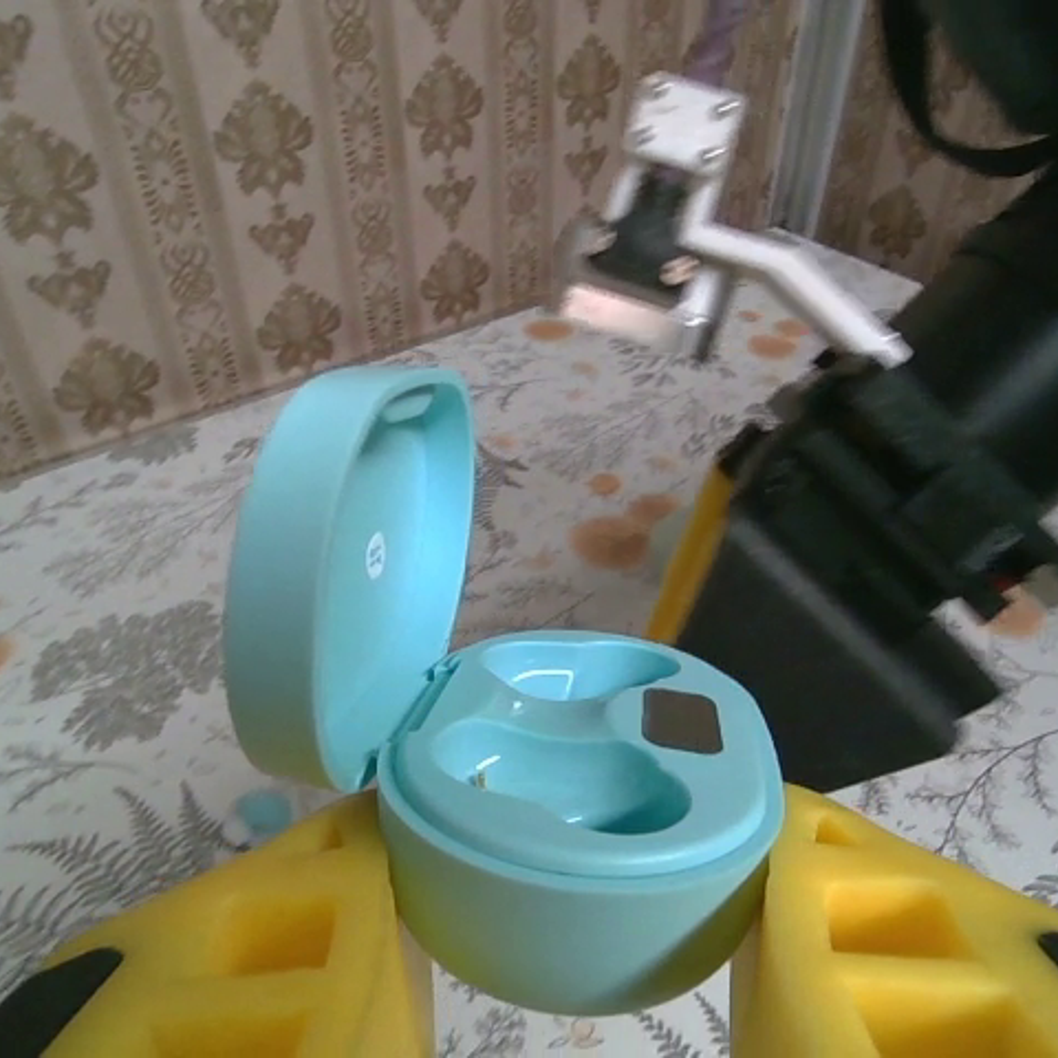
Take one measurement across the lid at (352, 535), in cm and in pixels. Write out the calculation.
Physical size ≈ 3.7 cm
Edges: (312, 781), (381, 367)
Size in pixels = sqrt((381 - 312)^2 + (781 - 367)^2) = 420 px
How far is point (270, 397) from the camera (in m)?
0.615
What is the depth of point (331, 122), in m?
0.589
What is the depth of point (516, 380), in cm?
64.5
